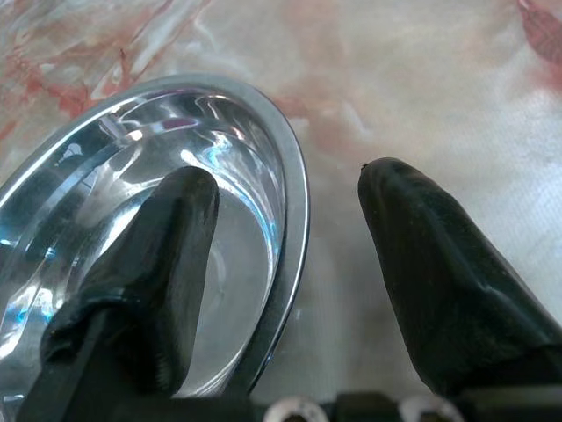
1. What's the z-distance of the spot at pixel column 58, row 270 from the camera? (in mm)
157 millimeters.
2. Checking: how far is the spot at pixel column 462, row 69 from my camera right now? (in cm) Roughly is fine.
15 centimeters.
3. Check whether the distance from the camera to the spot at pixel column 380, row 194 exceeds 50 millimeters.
Yes.
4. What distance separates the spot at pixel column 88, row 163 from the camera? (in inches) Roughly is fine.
6 inches.
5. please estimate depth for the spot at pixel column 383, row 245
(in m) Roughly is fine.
0.08 meters.
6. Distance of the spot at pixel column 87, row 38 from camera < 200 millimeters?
No.
